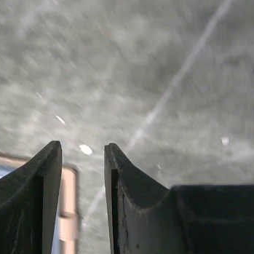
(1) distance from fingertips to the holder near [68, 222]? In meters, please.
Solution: 0.120
